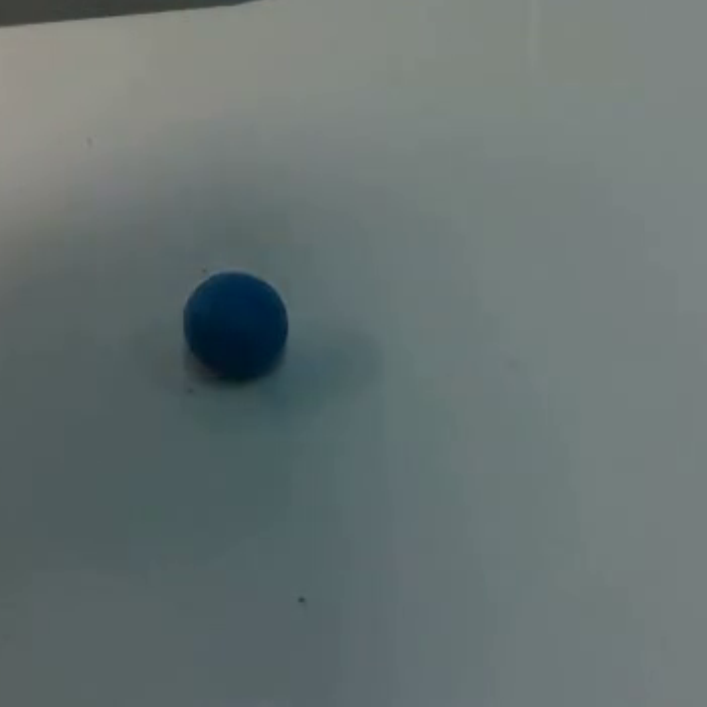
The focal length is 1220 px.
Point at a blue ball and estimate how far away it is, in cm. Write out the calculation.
Location: (234, 315)
Endpoints: (235, 272), (235, 379)
Size in pixels = 379 - 272 = 107 px
True size ≈ 4.4 cm
Depth = focal length × true size / size in pixels = 1220 × 4.4 / 107 = 50.2 cm
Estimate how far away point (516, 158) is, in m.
0.603
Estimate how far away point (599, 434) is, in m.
0.486
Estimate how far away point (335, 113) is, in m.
0.643
